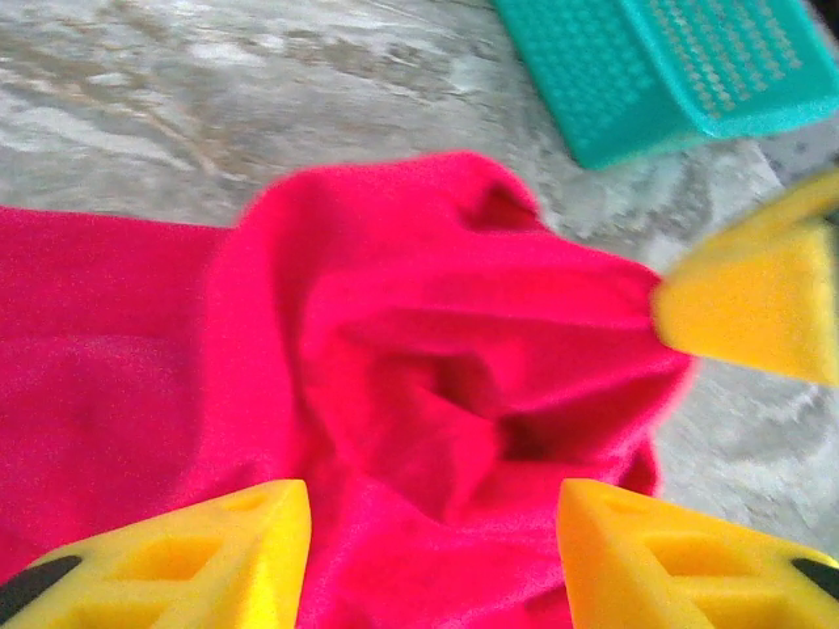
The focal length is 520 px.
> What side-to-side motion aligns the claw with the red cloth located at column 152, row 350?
Left: 11.7 centimeters.
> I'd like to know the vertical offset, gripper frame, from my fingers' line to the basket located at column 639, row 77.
Up: 6.8 centimeters.
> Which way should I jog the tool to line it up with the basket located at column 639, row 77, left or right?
Right.
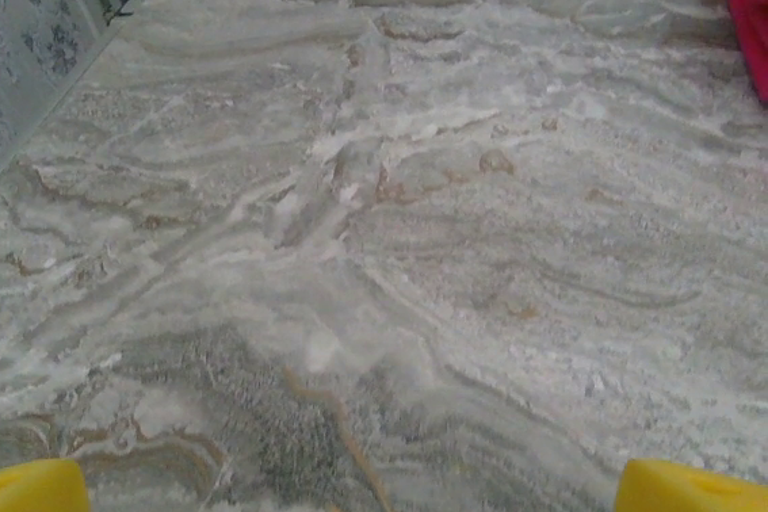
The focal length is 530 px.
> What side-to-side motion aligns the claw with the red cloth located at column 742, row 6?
Right: 17.0 centimeters.
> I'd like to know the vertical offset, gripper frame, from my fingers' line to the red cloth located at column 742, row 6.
Up: 8.5 centimeters.
